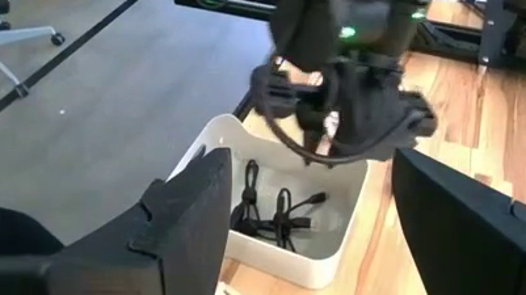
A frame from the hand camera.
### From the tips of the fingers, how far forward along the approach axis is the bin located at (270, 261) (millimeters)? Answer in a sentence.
The approach depth from the fingertips to the bin located at (270, 261) is about 242 millimeters.

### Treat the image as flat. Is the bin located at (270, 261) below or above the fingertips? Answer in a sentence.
The bin located at (270, 261) appears below the fingertips in the image.

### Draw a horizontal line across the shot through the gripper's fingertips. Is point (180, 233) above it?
No.

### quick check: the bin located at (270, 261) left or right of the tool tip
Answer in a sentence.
Aligning the TCP with the bin located at (270, 261) requires a shift to the left.

